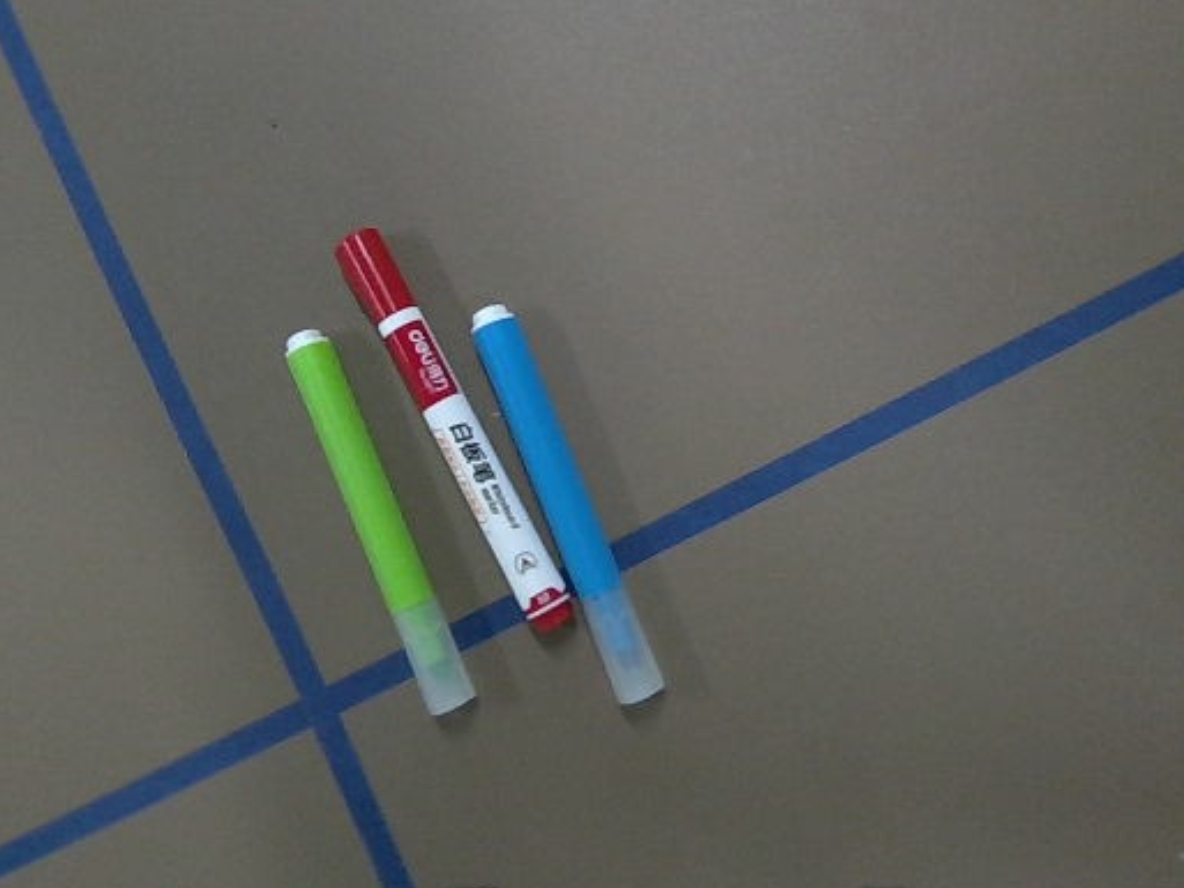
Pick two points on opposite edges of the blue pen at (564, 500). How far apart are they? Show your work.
Real size: about 13.5 cm
Edge pixels: (488, 308), (643, 698)
Size in the image = sqrt((643 - 488)^2 + (698 - 308)^2) = 420 px
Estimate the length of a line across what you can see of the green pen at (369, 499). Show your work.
Real size: about 13.0 cm
Edge pixels: (302, 333), (454, 707)
Size in the image = sqrt((454 - 302)^2 + (707 - 333)^2) = 404 px
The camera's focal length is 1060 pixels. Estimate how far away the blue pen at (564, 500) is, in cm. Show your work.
Depth = focal length * real size / size in the image = 1060 * 13.5 / 420 = 34.1 cm
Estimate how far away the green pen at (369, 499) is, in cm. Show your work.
Depth = focal length * real size / size in the image = 1060 * 13.0 / 404 = 34.1 cm
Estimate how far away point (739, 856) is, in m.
0.335
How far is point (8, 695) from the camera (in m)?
0.358
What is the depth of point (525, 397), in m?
0.338
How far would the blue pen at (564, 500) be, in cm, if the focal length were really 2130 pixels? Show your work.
Depth = focal length * real size / size in the image = 2130 * 13.5 / 420 = 68.5 cm
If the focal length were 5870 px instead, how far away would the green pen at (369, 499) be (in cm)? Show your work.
Depth = focal length * real size / size in the image = 5870 * 13.0 / 404 = 188.9 cm
